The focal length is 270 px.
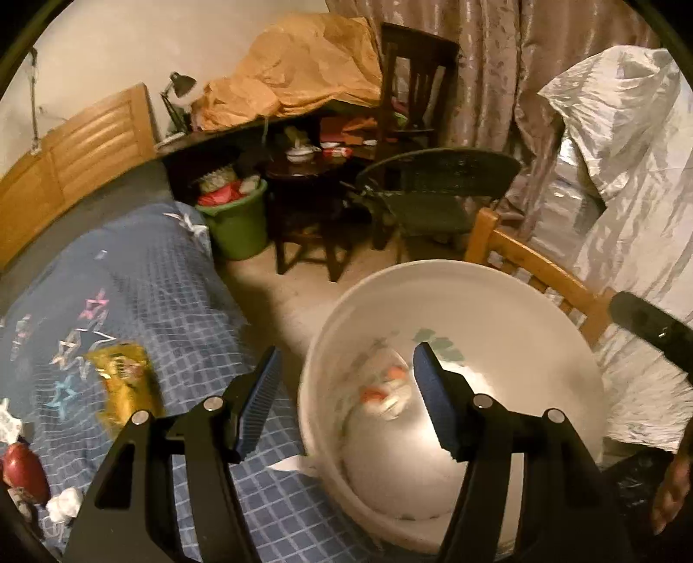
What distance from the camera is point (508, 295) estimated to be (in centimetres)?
24.3

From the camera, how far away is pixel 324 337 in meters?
0.197

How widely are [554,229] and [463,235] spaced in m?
0.579

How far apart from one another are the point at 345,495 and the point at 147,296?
0.322 meters

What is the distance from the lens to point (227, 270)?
1.145 m

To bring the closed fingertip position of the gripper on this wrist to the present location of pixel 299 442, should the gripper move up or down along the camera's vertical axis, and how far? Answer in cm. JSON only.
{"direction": "down", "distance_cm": 8.0}

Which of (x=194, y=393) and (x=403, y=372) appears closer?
(x=194, y=393)

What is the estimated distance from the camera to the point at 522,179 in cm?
81.9

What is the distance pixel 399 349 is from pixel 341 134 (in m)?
1.089

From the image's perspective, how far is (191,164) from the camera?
942 mm

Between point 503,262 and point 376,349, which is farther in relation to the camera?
point 503,262

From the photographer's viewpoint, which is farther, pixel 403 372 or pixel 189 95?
pixel 189 95

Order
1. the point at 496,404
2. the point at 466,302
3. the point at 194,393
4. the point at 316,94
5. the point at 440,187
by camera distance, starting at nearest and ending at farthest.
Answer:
the point at 496,404 → the point at 194,393 → the point at 466,302 → the point at 440,187 → the point at 316,94

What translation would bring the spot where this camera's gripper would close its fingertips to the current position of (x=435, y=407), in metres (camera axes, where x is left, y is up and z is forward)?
(-0.031, -0.008, -0.047)

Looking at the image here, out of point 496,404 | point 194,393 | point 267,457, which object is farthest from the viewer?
point 194,393

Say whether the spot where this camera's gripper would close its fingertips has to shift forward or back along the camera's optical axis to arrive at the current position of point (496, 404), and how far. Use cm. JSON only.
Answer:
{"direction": "back", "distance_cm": 6.3}

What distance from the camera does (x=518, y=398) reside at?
0.833 feet

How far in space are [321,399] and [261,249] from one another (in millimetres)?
1149

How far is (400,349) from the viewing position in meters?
0.326

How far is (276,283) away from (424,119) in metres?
0.985

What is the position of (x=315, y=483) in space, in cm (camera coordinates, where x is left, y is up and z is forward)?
(2.2, -12.9, 13.7)

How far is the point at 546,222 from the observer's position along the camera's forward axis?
56.6 centimetres

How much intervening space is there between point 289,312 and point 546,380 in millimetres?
872

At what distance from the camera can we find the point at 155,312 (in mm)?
252

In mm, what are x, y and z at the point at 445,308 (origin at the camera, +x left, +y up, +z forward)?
(-110, -26, 290)

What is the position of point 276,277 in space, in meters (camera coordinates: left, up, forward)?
(0.312, 0.034, 1.106)

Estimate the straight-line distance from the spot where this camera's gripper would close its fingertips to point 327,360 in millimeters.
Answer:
78
